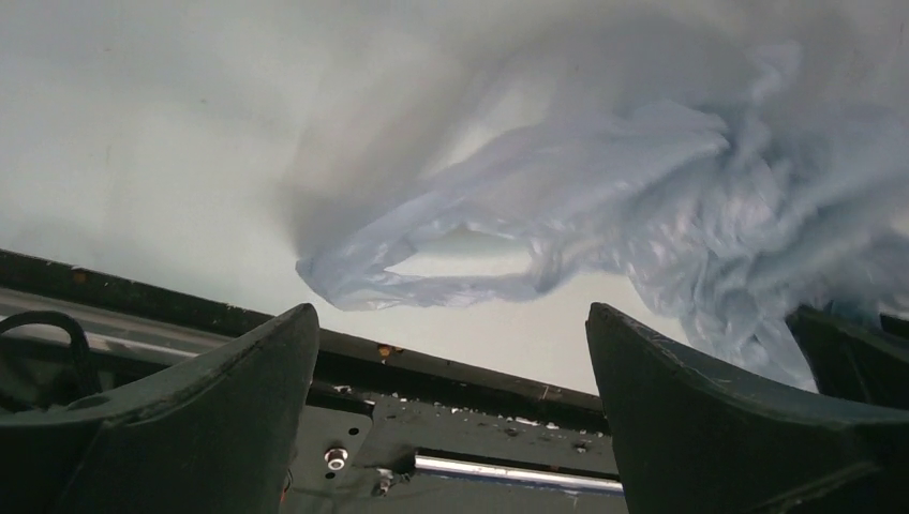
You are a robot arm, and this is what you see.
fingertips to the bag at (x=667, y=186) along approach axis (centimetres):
11.0
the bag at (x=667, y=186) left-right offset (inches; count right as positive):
4.7
